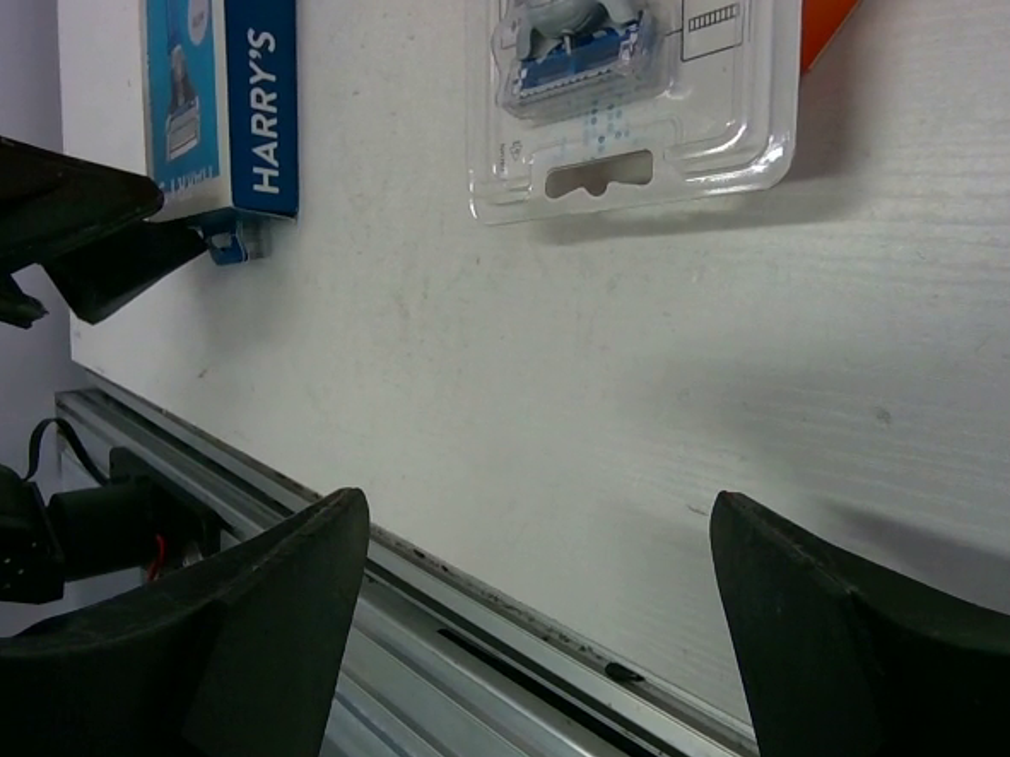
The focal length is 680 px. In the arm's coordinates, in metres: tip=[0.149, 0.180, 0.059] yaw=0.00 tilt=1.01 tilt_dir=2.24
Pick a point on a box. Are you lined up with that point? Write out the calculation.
Box: at (219, 60)
Going straight down, the gripper lands at: (684, 451)
Gap right in the image: about -0.231 m
Gap up in the image: about 0.154 m
Image right, in the arm's axes = (cos(yaw), sin(yaw)) = (cos(0.00), sin(0.00)) = (1.000, 0.000)
Image up, in the arm's axes = (-sin(yaw), cos(yaw)) = (0.000, 1.000)
Move = gap right * image right + gap up * image up = -0.231 * (1.000, 0.000) + 0.154 * (0.000, 1.000) = (-0.231, 0.154) m
New position = tip + move = (0.149, 0.180) + (-0.231, 0.154) = (-0.082, 0.334) m
Distance to move = sqrt((-0.231)^2 + 0.154^2) = 0.278 m
Lined up (within 0.02 m)? 0.278 >= 0.02, so no
